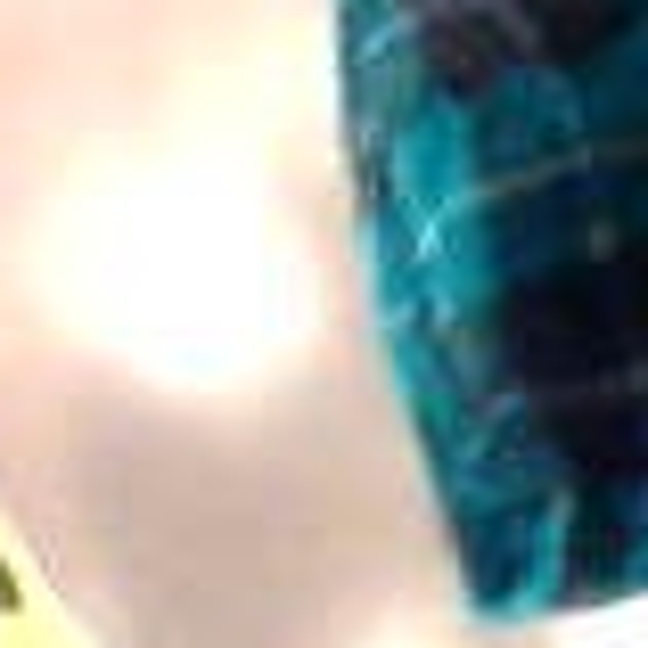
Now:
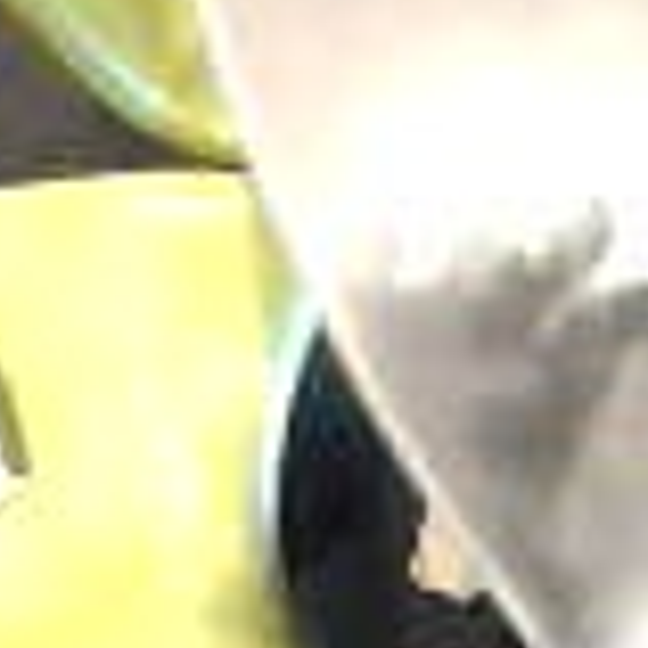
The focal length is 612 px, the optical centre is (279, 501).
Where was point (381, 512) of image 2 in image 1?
hidden
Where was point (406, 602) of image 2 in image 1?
hidden
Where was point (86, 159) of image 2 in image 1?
hidden
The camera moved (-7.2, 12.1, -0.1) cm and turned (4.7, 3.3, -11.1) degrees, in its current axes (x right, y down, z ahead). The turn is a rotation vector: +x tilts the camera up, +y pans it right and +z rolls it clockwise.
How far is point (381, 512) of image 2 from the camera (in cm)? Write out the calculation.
In image 1: hidden, so can't triangulate
Depth by eye: about 97.4 cm
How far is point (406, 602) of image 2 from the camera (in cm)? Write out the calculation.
In image 1: hidden, so can't triangulate
Depth by eye: about 99.1 cm
